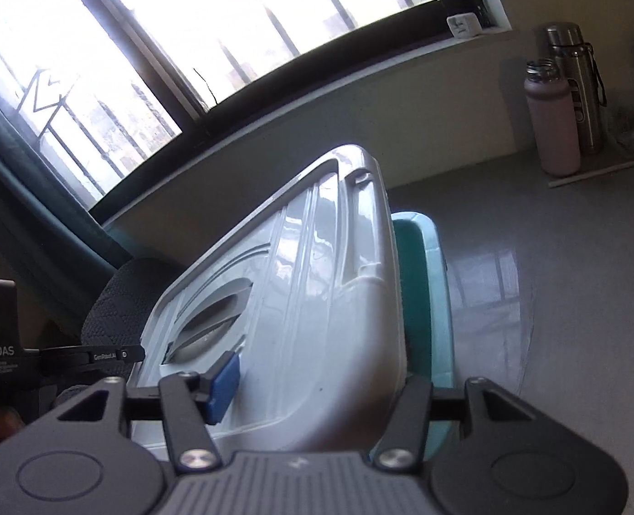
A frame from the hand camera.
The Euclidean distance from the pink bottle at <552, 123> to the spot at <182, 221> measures 0.89 metres.
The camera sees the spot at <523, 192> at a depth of 0.49 metres.
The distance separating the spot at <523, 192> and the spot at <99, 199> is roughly 1.27 metres.
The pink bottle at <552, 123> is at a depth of 0.41 metres.
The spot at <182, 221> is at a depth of 0.88 metres.
